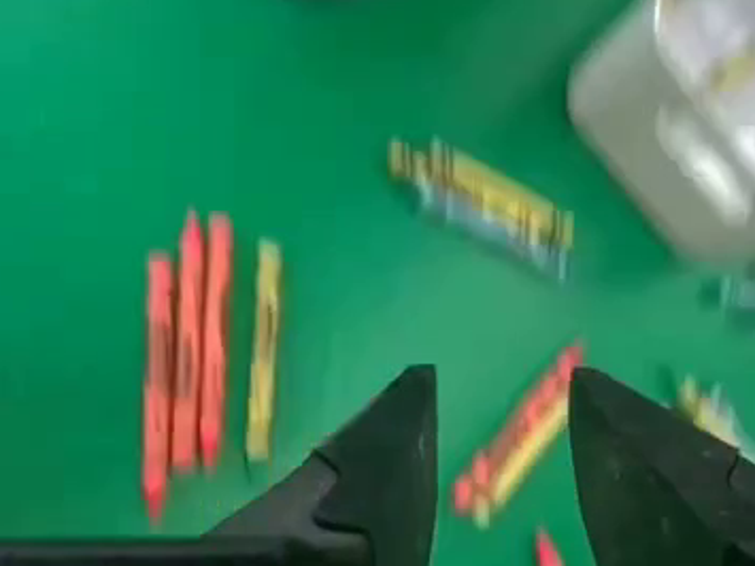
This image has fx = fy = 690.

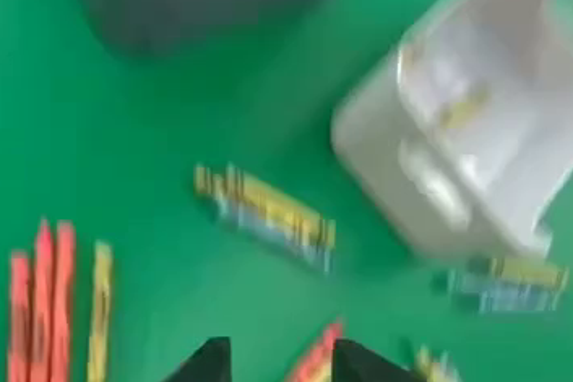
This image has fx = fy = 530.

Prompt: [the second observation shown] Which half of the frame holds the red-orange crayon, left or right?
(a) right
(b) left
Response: (b) left

